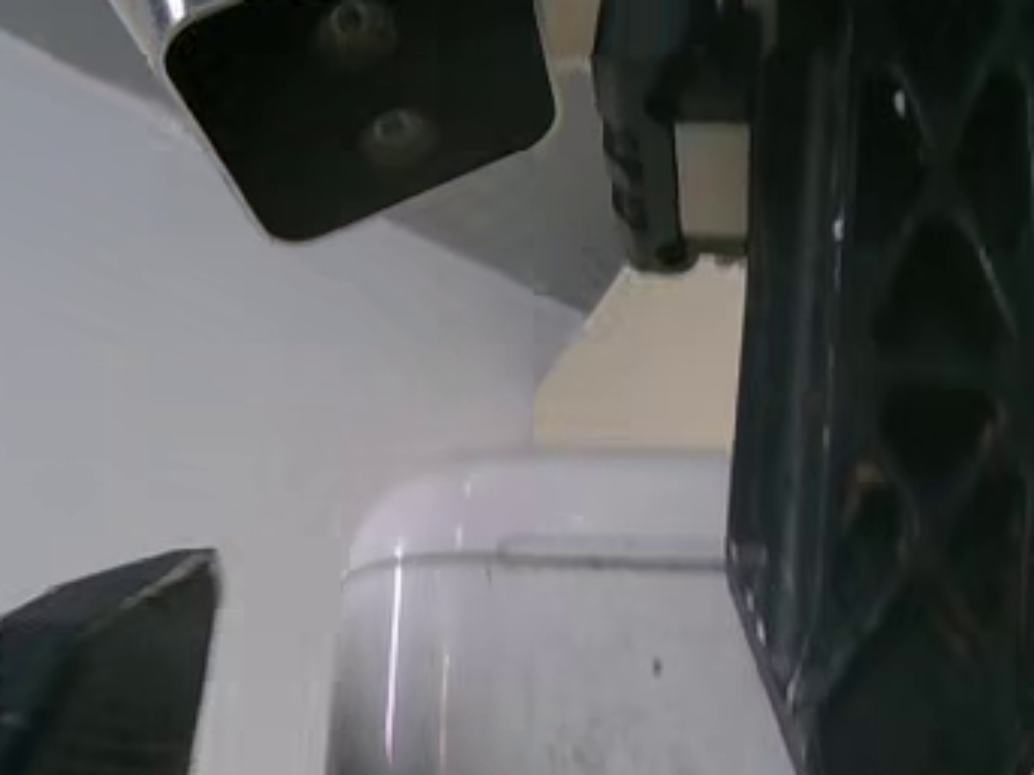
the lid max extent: 28 millimetres.
